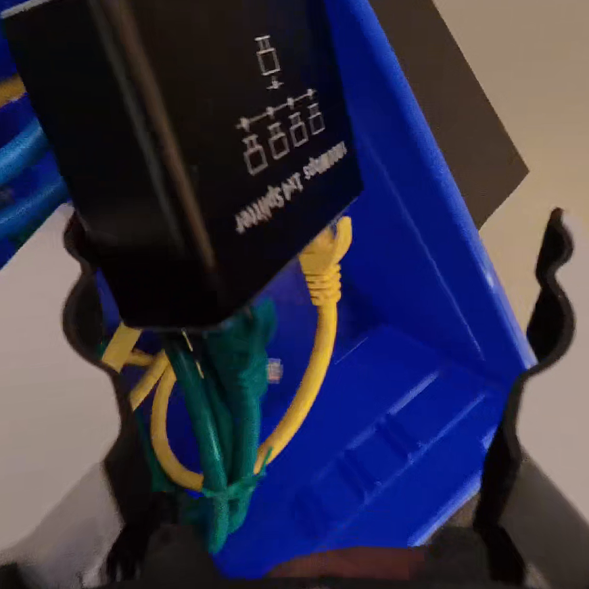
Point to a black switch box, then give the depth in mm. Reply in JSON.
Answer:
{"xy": [186, 136], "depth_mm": 96}

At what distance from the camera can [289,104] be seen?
4.87 inches

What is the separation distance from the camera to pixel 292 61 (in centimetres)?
12.4

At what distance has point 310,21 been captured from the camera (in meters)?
0.131

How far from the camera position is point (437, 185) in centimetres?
16.7

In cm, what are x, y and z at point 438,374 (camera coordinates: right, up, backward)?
(6.7, -3.4, -25.0)

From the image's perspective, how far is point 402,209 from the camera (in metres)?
0.192

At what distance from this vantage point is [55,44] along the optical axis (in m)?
0.091

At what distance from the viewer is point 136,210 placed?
0.330ft

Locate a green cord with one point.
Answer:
(228,410)

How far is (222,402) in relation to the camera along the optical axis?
141mm

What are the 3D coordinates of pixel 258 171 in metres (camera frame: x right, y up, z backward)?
(-0.007, 0.027, -0.113)
